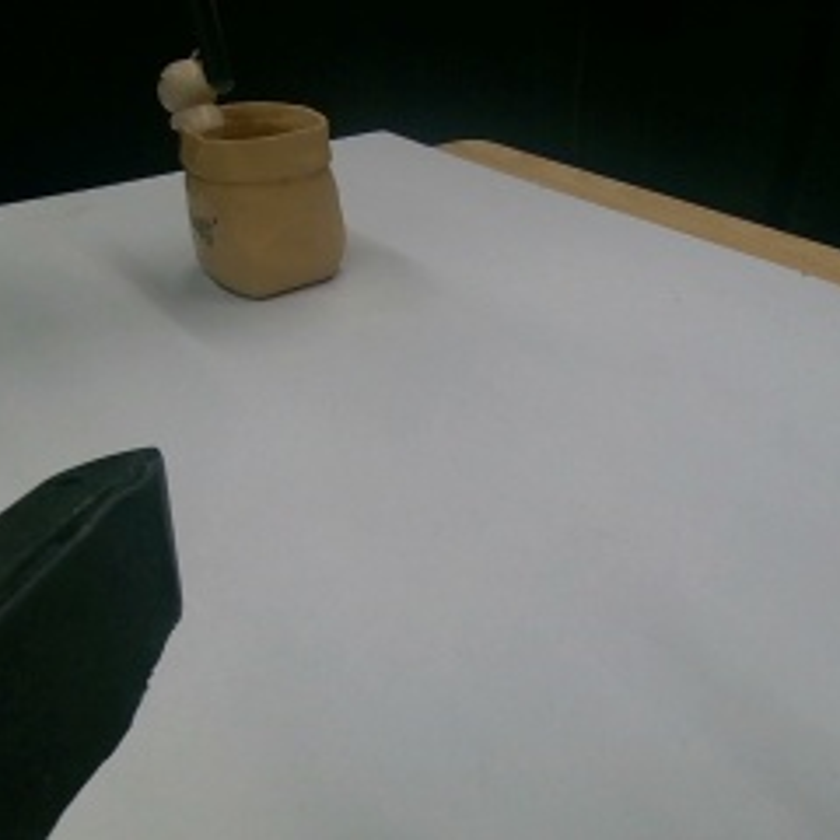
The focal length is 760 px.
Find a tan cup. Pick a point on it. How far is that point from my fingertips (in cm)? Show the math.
Where the fingertips would meet: at (534, 464), depth ≈ 11.2 cm
Tan cup: at (257, 166), depth ≈ 34.4 cm
Ahead = object depth - fingertip depth = 34.4 - 11.2 = 23.2 cm
Right of the fingertips ≈ -10.7 cm
Down from the fingertips ≈ -12.1 cm
Straight-line distance = sqrt(ahead^2 + right^2 + down^2) = sqrt(23.2^2 + (-10.7)^2 + (-12.1)^2) = 28.3 cm
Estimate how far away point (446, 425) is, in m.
0.289
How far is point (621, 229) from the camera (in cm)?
46.3
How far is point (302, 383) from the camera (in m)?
0.314
